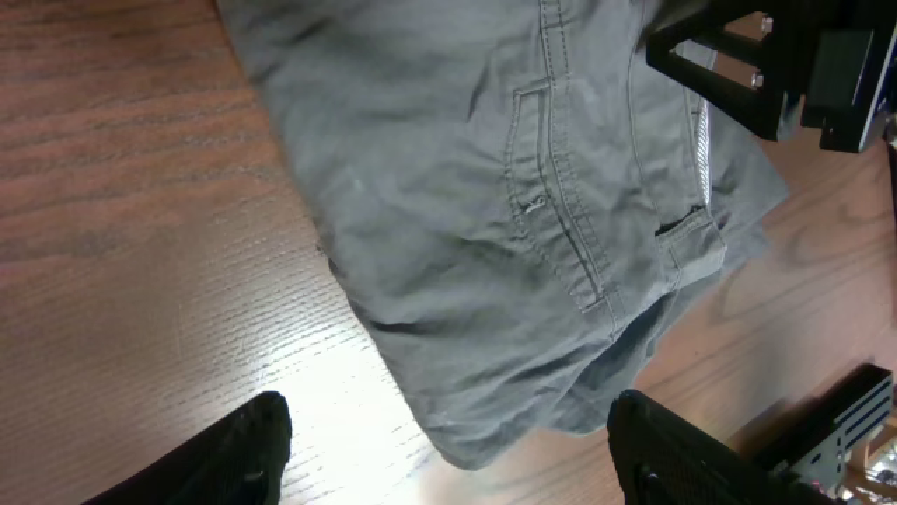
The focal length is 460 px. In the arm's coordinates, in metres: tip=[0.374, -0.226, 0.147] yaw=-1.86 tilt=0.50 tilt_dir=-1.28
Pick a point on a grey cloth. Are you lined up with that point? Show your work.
Grey cloth: at (484, 128)
Spot straight below the gripper: (324, 265)
Offset right in the image ~ 0.089 m
Offset up in the image ~ 0.072 m
Image right, in the arm's axes = (cos(yaw), sin(yaw)) = (cos(-1.86), sin(-1.86)) = (-0.285, -0.958)
Image up, in the arm's axes = (-sin(yaw), cos(yaw)) = (0.958, -0.285)
Move = offset right * image right + offset up * image up = 0.089 * (-0.285, -0.958) + 0.072 * (0.958, -0.285) = (0.044, -0.106) m
Target = tip + move = (0.374, -0.226) + (0.044, -0.106) = (0.418, -0.332) m
Distance to move = sqrt(0.044**2 + (-0.106)**2) = 0.115 m
Lined up (within 0.02 m)? 0.115 >= 0.02, so no
